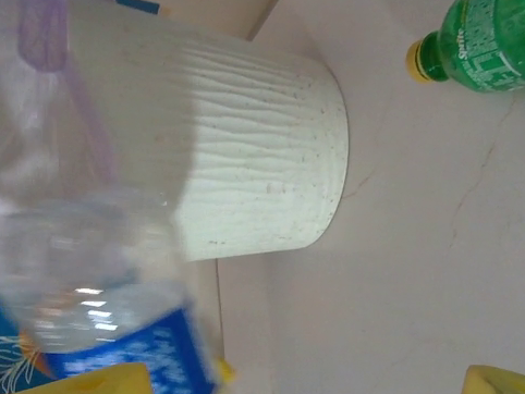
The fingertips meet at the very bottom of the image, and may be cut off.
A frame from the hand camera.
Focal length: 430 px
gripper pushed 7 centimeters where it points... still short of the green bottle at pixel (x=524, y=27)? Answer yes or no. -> yes
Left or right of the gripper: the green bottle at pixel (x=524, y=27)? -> right
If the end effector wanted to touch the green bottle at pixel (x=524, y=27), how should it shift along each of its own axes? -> right: 10.1 centimeters, then up: 6.9 centimeters, then forward: 15.1 centimeters
